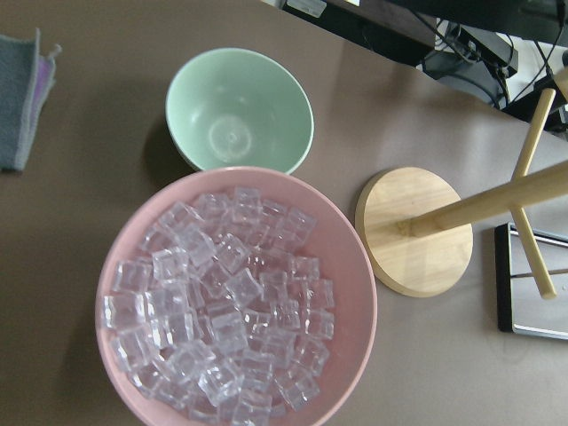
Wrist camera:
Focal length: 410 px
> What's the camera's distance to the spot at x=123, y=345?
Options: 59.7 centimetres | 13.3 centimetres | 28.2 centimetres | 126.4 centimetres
28.2 centimetres
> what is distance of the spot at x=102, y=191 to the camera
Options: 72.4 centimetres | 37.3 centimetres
37.3 centimetres
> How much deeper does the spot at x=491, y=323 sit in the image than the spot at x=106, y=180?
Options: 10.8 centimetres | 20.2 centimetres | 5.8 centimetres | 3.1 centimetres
10.8 centimetres
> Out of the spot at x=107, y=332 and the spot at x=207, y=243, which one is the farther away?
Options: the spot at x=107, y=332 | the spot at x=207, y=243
the spot at x=207, y=243
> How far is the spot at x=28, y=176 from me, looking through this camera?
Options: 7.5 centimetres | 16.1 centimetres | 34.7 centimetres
34.7 centimetres
